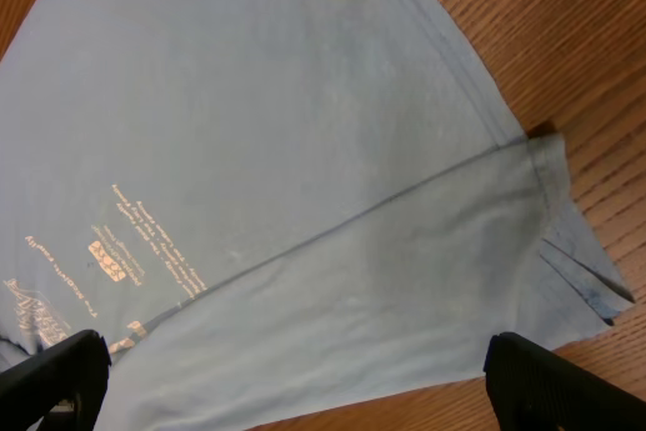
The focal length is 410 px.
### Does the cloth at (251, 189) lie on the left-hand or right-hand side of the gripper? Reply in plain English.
The cloth at (251, 189) lies to the gripper's left.

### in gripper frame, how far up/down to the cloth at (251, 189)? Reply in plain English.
The up/down offset of the cloth at (251, 189) from the tool axis, in the gripper's own frame, is 1.4 in down.

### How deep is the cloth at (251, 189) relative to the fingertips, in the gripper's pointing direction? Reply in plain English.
The along-axis distance from the fingertips to the cloth at (251, 189) works out to 7.4 in.

